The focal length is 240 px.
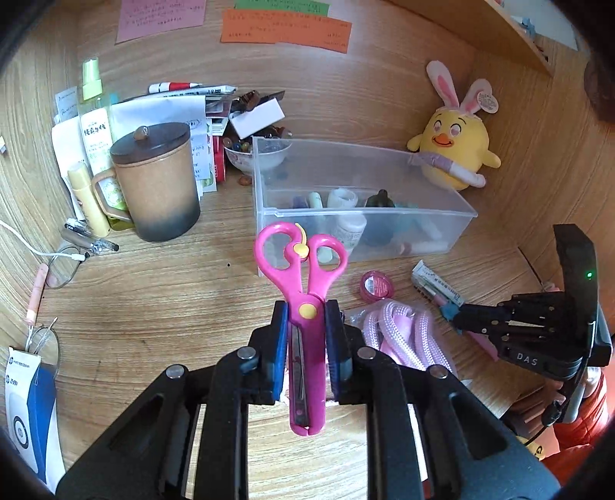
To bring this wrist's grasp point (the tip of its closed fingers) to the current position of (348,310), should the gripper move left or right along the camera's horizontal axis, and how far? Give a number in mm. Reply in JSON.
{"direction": "right", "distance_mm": 37}

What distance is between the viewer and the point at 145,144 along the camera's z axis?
16.2cm

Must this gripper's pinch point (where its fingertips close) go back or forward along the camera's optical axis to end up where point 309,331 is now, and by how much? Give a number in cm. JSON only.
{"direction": "back", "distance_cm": 2.0}

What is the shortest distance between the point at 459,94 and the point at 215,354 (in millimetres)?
644

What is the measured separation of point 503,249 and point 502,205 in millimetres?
115

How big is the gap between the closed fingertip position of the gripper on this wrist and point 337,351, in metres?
0.05

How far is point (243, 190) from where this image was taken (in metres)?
0.32

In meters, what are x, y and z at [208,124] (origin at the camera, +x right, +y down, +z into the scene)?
(-0.121, -0.153, 0.243)

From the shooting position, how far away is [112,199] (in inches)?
7.96

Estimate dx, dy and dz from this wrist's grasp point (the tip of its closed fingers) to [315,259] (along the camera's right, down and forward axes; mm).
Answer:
(5, -28, 15)

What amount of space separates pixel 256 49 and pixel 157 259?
0.34 meters

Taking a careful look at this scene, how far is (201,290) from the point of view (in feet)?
0.67

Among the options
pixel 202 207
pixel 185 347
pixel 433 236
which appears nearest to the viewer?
pixel 185 347

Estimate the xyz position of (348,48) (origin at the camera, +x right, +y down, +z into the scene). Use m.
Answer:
(0.071, -0.343, 0.292)

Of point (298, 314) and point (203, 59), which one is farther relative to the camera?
point (203, 59)

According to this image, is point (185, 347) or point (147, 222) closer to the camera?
point (185, 347)

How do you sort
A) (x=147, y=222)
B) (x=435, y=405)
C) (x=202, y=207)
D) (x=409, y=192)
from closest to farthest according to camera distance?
(x=435, y=405), (x=147, y=222), (x=202, y=207), (x=409, y=192)

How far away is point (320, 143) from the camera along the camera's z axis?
29.5 centimetres

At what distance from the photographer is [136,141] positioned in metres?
0.17

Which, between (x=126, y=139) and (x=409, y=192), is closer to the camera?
(x=126, y=139)

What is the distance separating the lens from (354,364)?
7.6cm

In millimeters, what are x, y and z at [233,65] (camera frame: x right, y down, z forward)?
(-116, -285, 274)

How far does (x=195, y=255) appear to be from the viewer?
0.755 feet

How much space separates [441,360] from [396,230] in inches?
5.14

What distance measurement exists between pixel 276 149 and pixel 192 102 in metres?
0.13

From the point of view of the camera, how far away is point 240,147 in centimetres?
30.1

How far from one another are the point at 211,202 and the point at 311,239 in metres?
0.20
